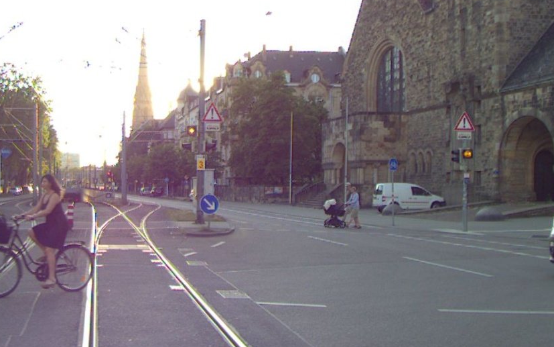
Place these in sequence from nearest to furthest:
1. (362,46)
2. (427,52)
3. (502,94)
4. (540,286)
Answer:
(540,286) → (502,94) → (427,52) → (362,46)

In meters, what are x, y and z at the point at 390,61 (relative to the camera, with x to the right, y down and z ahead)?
(8.53, -8.49, 55.38)

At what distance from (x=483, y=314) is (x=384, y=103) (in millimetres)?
48525

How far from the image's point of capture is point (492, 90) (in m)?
42.0

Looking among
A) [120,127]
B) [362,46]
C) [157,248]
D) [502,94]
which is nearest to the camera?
[157,248]

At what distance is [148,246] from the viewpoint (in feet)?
49.6

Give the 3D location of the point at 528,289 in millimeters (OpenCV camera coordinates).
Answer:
(3639, 1671, 10857)

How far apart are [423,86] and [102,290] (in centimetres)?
4263

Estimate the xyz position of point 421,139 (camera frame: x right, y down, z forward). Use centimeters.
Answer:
(970, -229, 4942)

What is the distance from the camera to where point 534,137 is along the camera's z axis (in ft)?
141

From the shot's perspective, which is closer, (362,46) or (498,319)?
(498,319)

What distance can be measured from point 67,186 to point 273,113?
5400 cm

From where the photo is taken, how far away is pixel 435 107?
47.7m

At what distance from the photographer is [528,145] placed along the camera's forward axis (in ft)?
141

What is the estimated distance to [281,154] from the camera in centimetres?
6494

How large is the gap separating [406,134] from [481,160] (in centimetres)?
895

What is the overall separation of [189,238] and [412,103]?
35579mm

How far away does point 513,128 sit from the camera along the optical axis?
41862 millimetres

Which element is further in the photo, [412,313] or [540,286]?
[540,286]

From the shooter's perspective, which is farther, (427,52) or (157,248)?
(427,52)

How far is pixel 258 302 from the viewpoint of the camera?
335 inches

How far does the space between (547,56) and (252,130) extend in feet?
105

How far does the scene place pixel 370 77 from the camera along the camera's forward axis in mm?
58066
